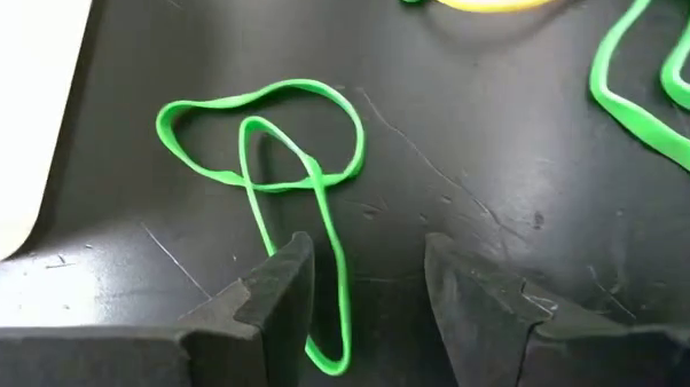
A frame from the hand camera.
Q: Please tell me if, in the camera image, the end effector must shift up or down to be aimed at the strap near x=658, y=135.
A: up
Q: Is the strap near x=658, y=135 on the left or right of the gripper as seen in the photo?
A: right
